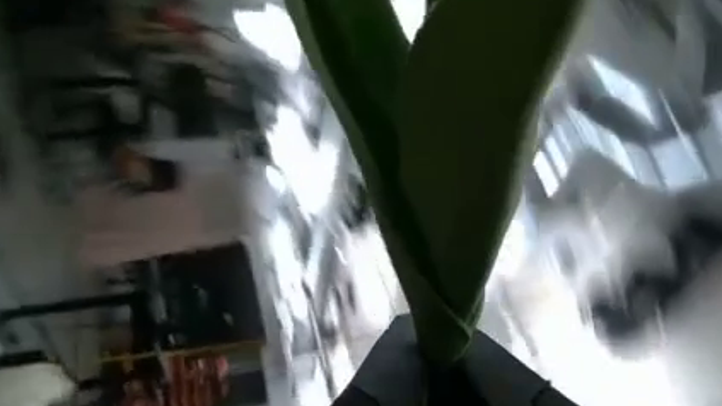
Q: Could you estimate how far the spot at <103, 342> is from the camera? Round it.
A: 314 centimetres
Q: Could you estimate how far the spot at <357, 77> is from the camera? Round it.
A: 9 centimetres
Q: Could you estimate how far the spot at <366, 45> is from the camera? Round it.
A: 9 centimetres
